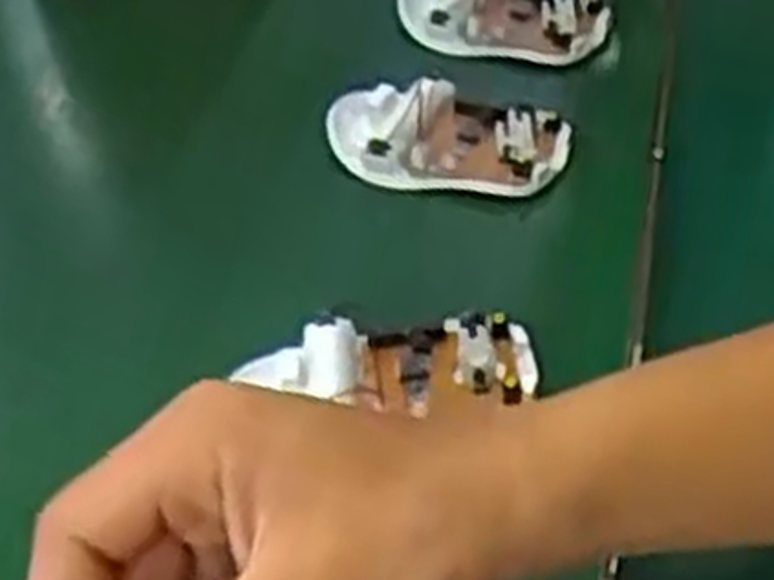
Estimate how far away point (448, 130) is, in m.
0.573
